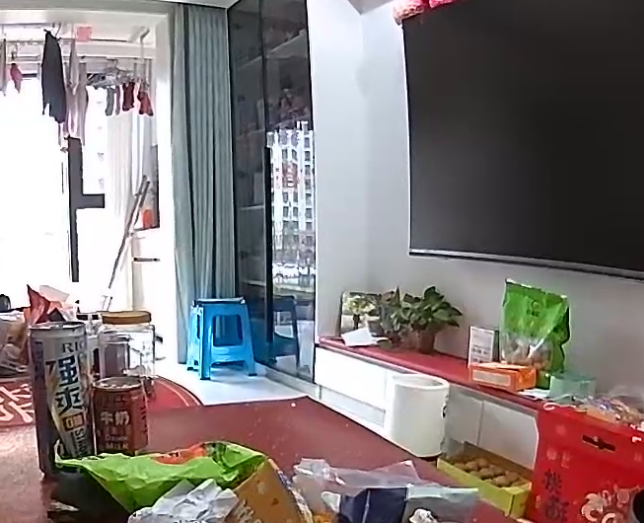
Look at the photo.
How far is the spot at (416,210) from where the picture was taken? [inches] 102.2 inches
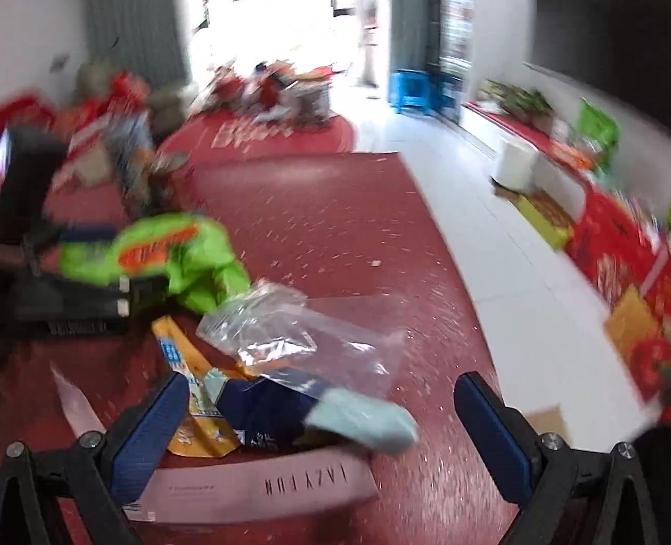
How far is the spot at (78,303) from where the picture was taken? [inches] 4.7 inches
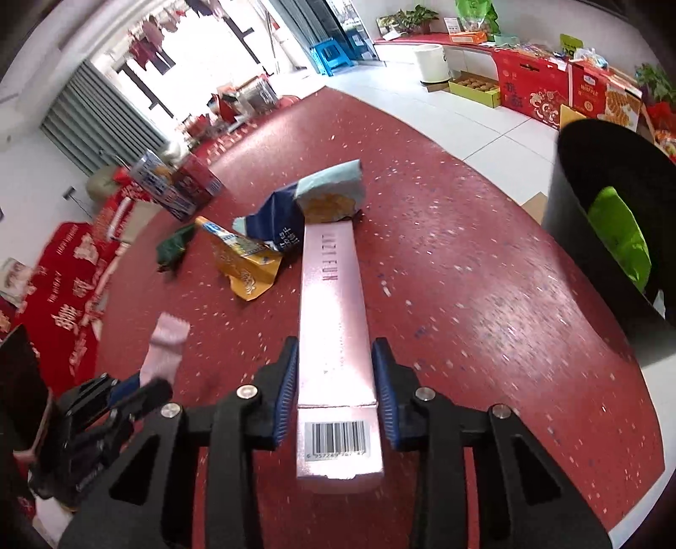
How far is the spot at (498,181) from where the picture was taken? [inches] 30.7 inches
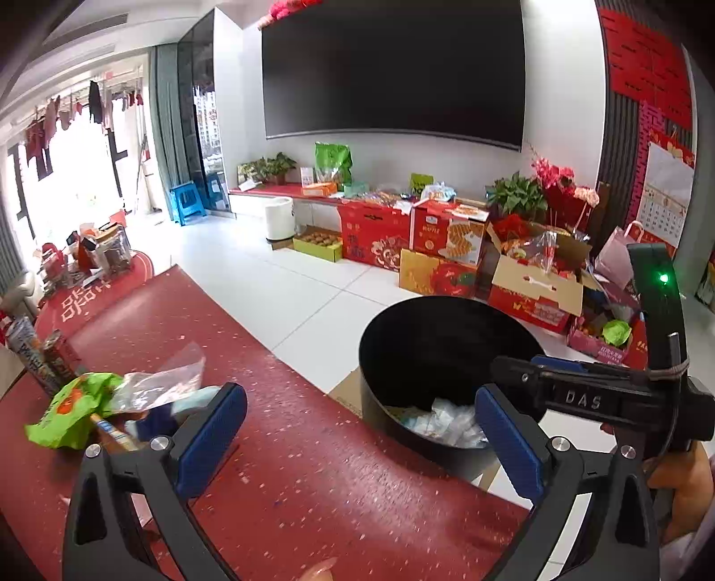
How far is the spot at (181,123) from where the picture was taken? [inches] 82.4 inches
